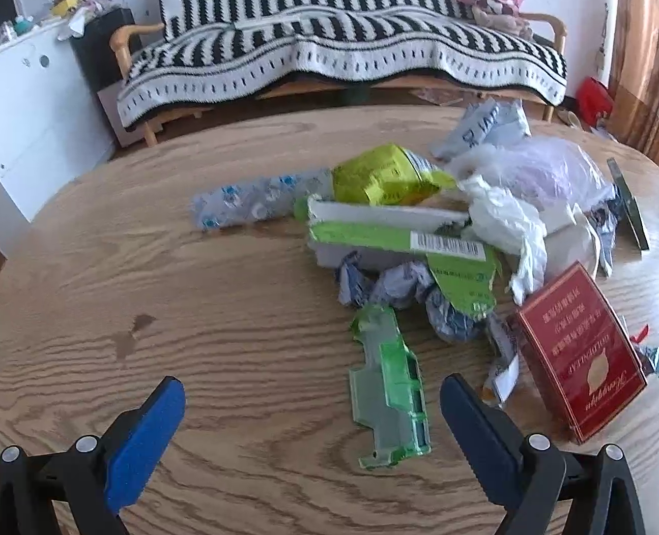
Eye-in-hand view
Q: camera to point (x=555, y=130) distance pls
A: 13.9 in
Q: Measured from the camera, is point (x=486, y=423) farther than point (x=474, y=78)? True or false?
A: false
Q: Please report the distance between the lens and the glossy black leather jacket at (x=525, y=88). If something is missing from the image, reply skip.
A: skip
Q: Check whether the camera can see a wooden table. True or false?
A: true
